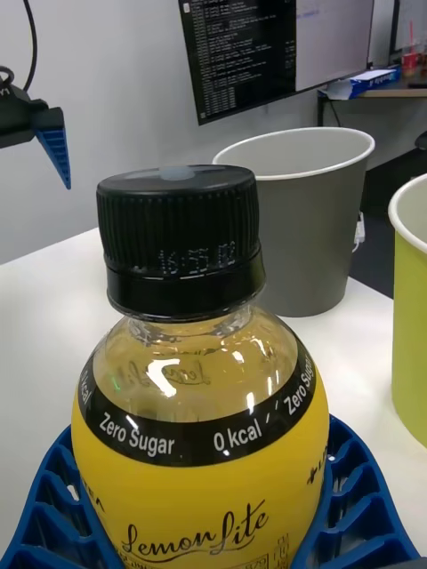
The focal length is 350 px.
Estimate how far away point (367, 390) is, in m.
0.411
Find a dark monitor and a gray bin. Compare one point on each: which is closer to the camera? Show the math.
Dark monitor: pixel (267, 44), depth ≈ 164.1 cm
Gray bin: pixel (311, 231), depth ≈ 43.0 cm
Compare the depths: 43.0 < 164.1
Closer: gray bin
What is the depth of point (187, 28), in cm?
142.2
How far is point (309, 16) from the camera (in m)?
1.691
